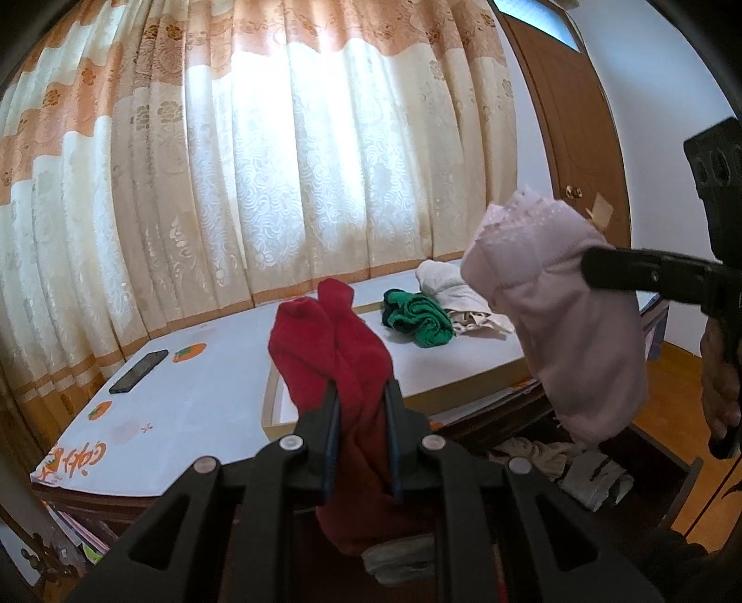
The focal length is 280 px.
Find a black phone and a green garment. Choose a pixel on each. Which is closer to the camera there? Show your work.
Black phone: at (153, 359), depth ≈ 46.5 cm
Green garment: at (416, 315), depth ≈ 33.4 cm
Comparison: 33.4 < 46.5
Closer: green garment
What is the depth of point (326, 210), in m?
0.655
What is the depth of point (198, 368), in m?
0.398
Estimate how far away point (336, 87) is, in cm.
55.5
